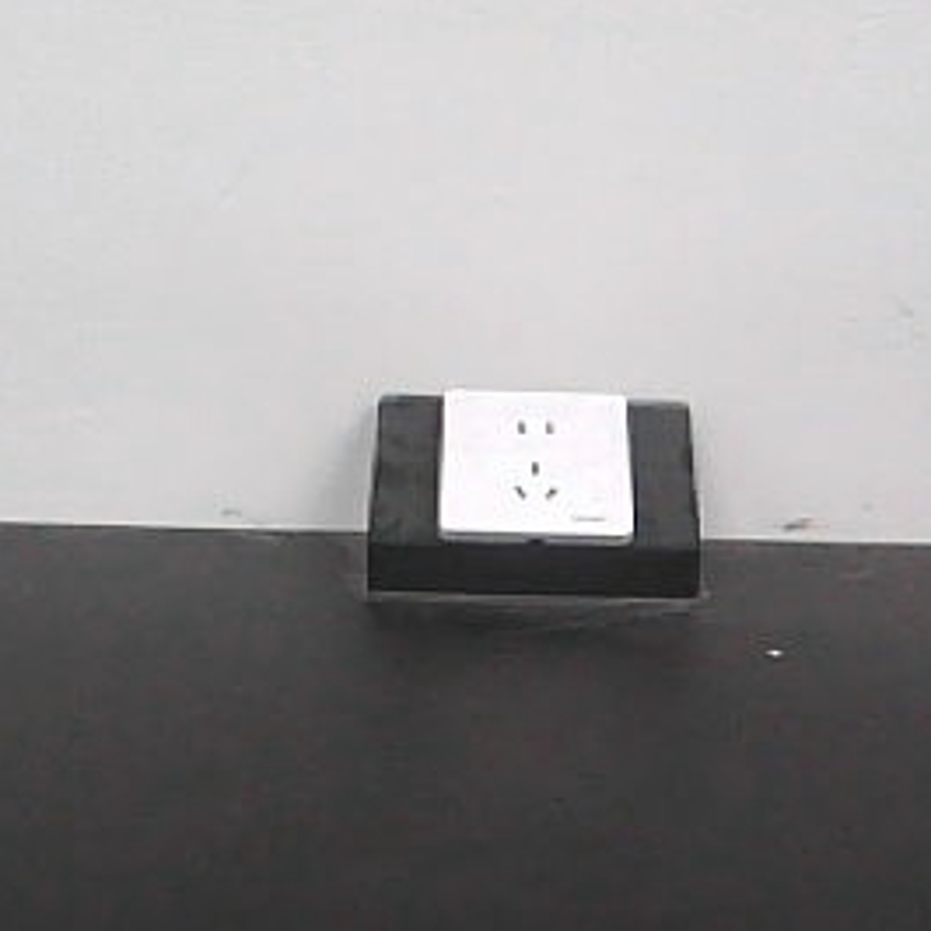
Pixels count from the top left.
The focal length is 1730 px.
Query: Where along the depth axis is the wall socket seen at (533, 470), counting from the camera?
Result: Maybe 30.3 in.
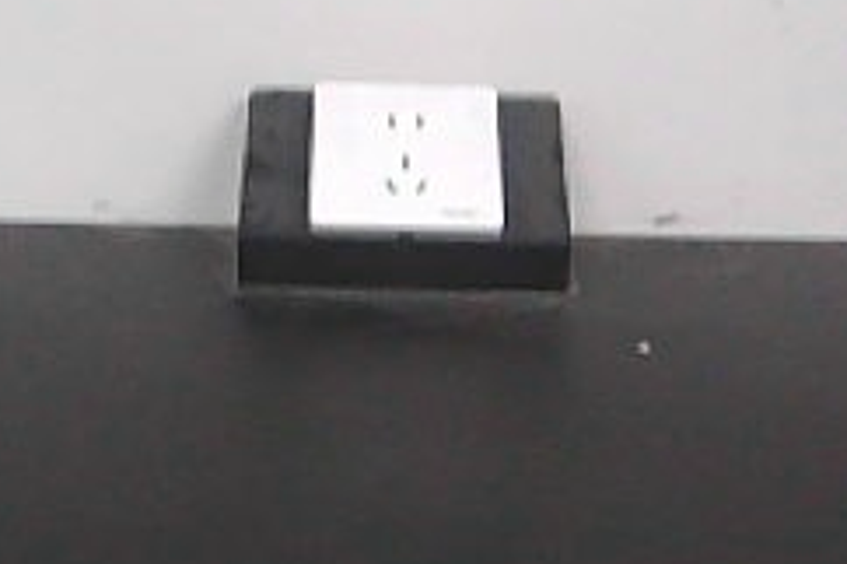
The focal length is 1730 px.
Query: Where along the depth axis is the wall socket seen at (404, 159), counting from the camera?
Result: Maybe 30.5 in.
